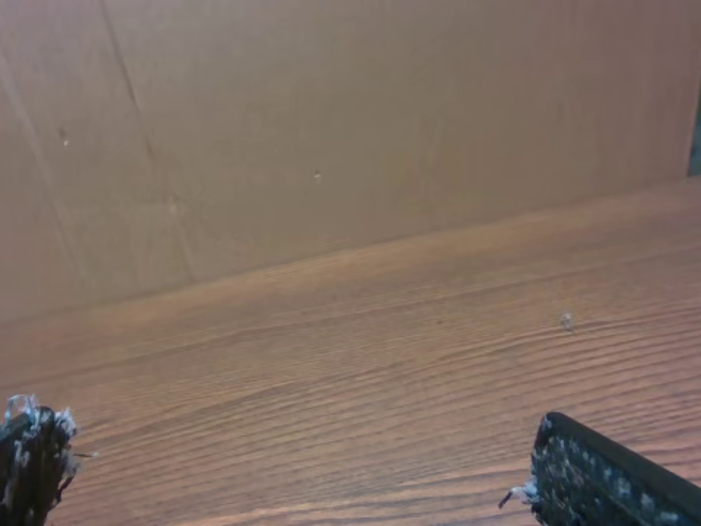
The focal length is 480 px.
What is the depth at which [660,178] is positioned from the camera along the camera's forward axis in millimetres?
651

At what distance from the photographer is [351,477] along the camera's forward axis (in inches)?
12.26

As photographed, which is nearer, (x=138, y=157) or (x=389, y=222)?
(x=138, y=157)

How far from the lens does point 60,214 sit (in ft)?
1.893

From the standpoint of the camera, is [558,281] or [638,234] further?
[638,234]

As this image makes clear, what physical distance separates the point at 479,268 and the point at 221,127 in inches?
13.44

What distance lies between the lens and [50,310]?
24.70 inches

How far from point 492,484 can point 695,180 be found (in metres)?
0.548

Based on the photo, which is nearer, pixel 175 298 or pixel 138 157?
pixel 138 157

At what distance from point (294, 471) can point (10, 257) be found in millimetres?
519

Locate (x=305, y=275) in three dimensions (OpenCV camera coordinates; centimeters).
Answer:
(-5.7, 1.5, 59.3)

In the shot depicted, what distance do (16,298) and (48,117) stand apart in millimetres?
261

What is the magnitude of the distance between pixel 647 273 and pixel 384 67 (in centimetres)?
34.6

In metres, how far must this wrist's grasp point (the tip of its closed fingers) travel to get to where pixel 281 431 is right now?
0.283

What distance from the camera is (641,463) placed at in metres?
0.076

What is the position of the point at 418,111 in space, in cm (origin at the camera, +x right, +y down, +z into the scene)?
(8.0, -18.2, 57.9)

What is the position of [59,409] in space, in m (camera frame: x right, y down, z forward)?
(-0.279, 0.141, 0.427)

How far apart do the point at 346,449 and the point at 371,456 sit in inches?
0.75

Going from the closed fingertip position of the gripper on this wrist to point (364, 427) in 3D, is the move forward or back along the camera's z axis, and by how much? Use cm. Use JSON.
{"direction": "forward", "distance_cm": 25.4}

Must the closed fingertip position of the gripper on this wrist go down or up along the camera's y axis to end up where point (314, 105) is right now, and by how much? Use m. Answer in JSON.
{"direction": "up", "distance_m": 0.222}

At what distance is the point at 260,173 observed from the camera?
58.7cm

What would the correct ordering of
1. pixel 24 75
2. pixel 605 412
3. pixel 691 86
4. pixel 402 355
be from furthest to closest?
pixel 691 86, pixel 24 75, pixel 402 355, pixel 605 412

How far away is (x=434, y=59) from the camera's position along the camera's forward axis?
55.7 cm

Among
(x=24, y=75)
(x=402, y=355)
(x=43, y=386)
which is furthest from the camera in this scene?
(x=24, y=75)

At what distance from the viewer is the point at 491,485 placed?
291 mm

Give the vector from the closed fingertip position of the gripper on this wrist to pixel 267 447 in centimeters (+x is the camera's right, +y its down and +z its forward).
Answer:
(-5.2, 10.2, 25.0)

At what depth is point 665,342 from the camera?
1.241 ft
